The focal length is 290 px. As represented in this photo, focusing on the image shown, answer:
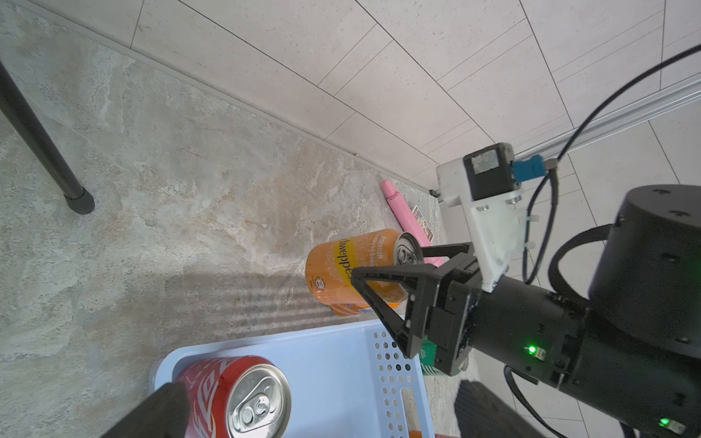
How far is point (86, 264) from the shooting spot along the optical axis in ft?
0.756

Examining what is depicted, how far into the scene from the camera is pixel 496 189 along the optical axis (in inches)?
8.51

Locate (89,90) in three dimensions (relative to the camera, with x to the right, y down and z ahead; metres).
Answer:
(-0.264, -0.122, 0.272)

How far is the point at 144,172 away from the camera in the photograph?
0.288m

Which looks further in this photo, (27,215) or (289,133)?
(289,133)

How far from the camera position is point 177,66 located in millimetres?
357

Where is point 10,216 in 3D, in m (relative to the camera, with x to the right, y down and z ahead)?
(-0.268, -0.003, 0.204)

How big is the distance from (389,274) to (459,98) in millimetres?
417

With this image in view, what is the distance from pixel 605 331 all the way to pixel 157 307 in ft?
1.125

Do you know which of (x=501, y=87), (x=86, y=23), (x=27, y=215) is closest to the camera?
(x=27, y=215)

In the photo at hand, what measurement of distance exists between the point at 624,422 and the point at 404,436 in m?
0.292

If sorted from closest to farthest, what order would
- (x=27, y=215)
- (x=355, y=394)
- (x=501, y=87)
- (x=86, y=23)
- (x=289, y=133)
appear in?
(x=27, y=215), (x=86, y=23), (x=355, y=394), (x=289, y=133), (x=501, y=87)

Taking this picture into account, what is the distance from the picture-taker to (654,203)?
0.551ft

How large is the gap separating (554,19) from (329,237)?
42.4 centimetres

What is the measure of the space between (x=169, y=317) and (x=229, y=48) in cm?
31.2

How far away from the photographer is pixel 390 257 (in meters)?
0.258

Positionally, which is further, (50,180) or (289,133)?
(289,133)

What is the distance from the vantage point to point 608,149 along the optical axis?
68.9 cm

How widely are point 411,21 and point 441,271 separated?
32.1 centimetres

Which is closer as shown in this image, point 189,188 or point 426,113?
point 189,188

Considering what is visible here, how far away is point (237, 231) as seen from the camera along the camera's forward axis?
0.348 m

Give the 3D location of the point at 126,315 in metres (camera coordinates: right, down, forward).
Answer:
(-0.202, 0.081, 0.241)

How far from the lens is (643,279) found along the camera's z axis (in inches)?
6.53
